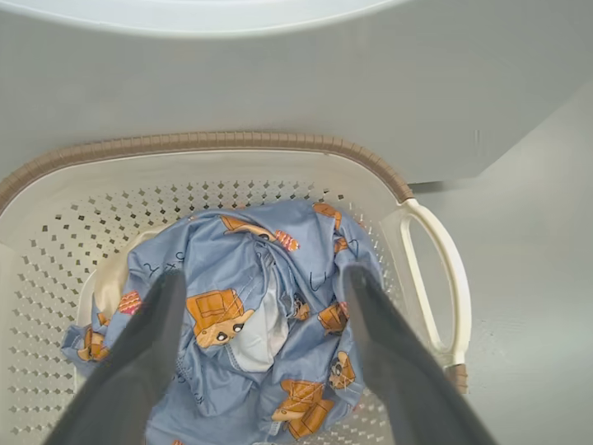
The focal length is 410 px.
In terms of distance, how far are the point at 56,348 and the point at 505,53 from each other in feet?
1.167

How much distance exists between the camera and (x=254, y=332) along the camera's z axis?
27.8cm

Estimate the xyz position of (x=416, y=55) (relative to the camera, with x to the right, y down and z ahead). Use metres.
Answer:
(0.067, -0.094, 0.230)

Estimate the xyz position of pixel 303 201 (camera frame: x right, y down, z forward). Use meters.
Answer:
(0.005, -0.016, 0.310)

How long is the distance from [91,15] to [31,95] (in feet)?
0.192

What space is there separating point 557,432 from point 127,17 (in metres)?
0.456

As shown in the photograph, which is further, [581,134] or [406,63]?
[581,134]

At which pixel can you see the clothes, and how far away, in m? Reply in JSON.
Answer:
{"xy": [233, 265], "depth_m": 0.277}

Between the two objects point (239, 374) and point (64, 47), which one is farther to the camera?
point (239, 374)

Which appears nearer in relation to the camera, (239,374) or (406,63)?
(406,63)

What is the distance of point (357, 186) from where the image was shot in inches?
11.42

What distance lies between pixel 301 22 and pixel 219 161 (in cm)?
11.2

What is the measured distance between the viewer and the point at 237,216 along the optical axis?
0.296 metres

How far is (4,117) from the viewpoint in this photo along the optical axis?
20.1cm

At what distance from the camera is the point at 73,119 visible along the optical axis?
0.217m

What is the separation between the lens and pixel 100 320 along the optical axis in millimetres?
280

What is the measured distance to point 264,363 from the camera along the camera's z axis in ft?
0.950

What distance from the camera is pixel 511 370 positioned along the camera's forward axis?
387mm
